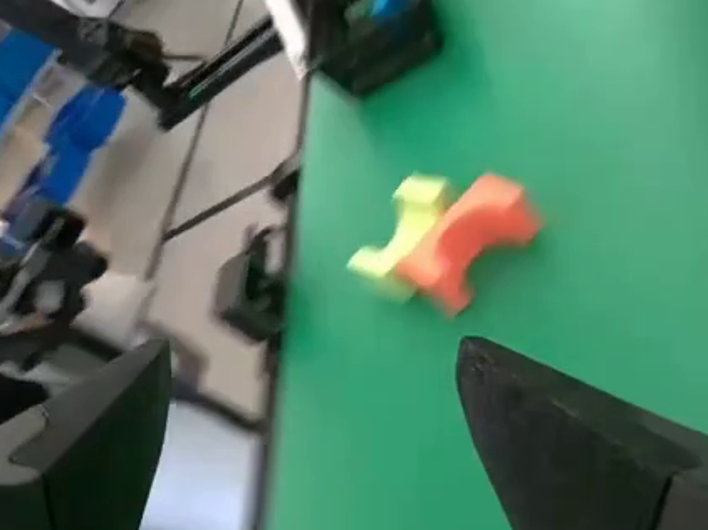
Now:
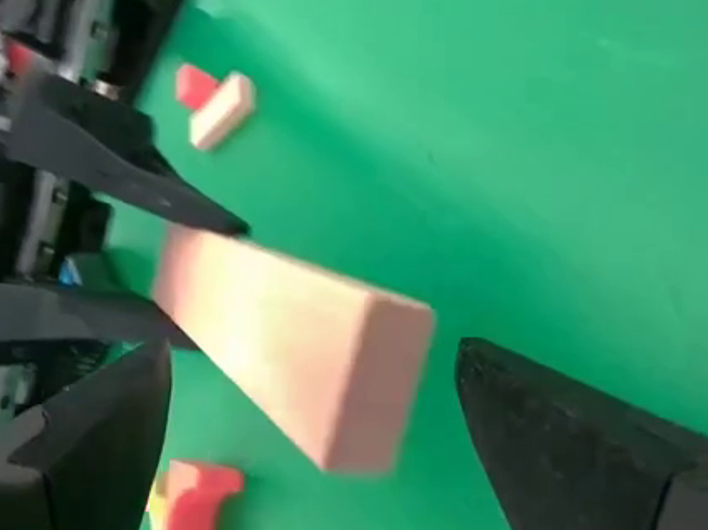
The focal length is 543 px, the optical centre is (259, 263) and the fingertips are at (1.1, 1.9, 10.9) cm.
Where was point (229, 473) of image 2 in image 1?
[528, 216]
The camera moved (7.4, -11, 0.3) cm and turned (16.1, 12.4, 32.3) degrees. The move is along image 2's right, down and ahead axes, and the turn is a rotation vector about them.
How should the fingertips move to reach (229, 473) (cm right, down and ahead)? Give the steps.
Same point in image 1: (528, 216)
Lens distortion: small
Without the rotation = (528, 216) rotated by (-16.1, -12.4, -32.3) degrees = (376, 265)
Shift in y = 265 - 473 = -208 px
Pixels from centre = 265 - 263 = 2 px
Depth = (focal length * move down - pixels from centre * move ahead) / shift = (543 * (-11) - 2 * 0.3) / (-208) = (-5973 - 0.6) / (-208) = -5973.6 / (-208) = 28.7 cm
Right of the camera = (x - centre x) * depth / focal length = (229 - 259) * 28.7 / 543 = -1.6 cm
Down from the camera = (y - centre y) * depth / focal length = (473 - 263) * 28.7 / 543 = 11.1 cm
Offset = (right, down, depth) - fingertips = (-1.6, 11.1, 28.7) - (1.1, 1.9, 10.9) = (-2.7, 9.2, 17.8) cm
Between the fingers? no
